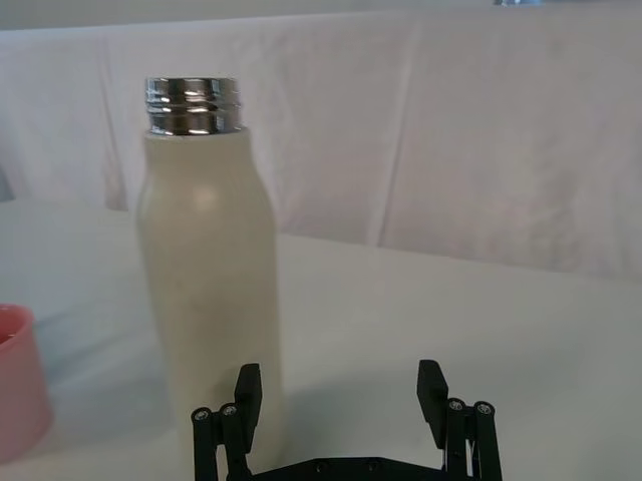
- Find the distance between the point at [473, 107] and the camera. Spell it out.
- fifty centimetres
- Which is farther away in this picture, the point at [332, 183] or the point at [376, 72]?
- the point at [332, 183]
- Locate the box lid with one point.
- not visible
